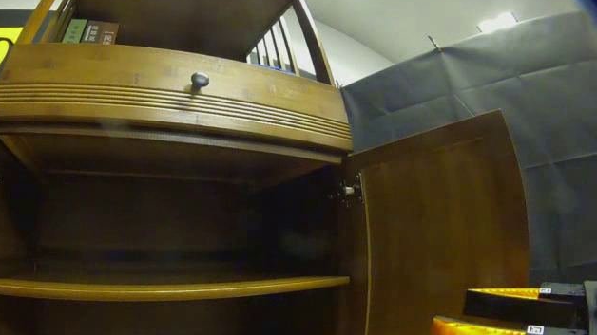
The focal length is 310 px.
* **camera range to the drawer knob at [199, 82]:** 16 inches.
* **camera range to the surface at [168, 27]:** 31 inches.
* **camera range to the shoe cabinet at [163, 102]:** 15 inches.
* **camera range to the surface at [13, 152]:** 12 inches.
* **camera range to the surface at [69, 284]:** 11 inches.
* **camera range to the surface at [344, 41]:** 89 inches.
